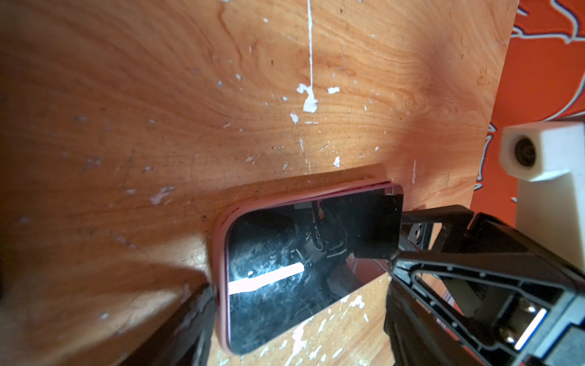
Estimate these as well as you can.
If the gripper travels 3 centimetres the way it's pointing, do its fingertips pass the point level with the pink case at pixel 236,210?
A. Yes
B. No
A
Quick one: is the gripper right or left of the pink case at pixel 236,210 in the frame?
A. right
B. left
A
